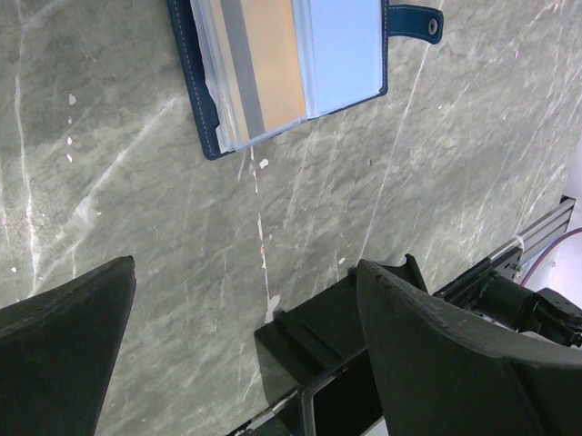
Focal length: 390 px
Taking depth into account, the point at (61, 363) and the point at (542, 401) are 97 mm apart.
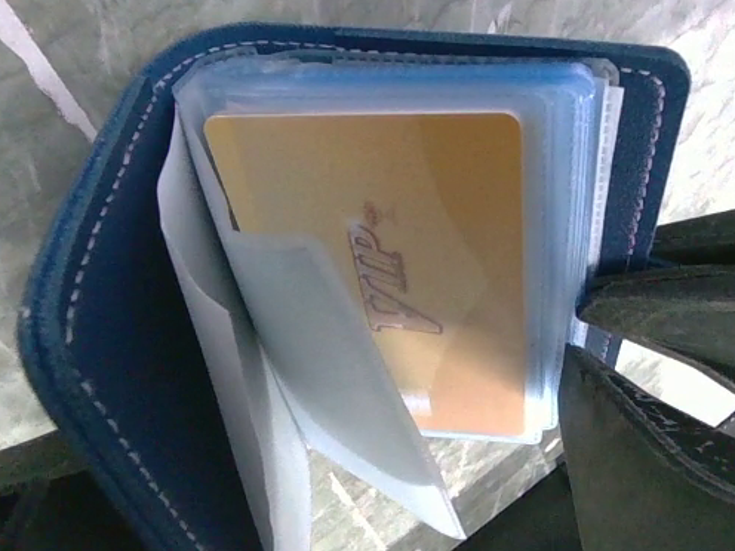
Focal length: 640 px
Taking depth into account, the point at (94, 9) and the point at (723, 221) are 115 mm apart.
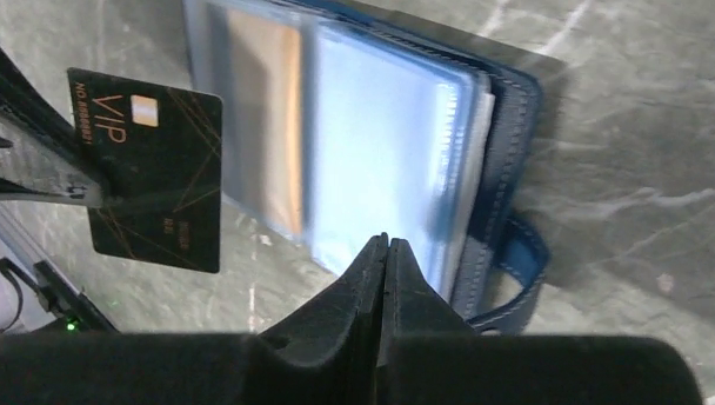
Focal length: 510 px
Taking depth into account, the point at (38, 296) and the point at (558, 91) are 606 mm apart.
